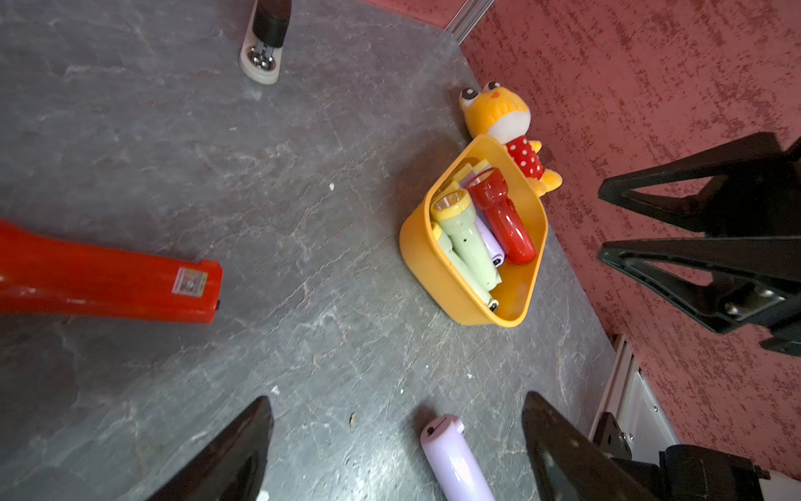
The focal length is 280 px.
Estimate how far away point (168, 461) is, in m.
0.163
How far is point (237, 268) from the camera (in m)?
0.218
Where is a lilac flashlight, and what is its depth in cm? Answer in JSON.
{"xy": [451, 459], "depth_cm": 23.5}
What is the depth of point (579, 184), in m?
0.580
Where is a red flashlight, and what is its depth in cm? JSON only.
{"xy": [108, 277], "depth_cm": 15.1}
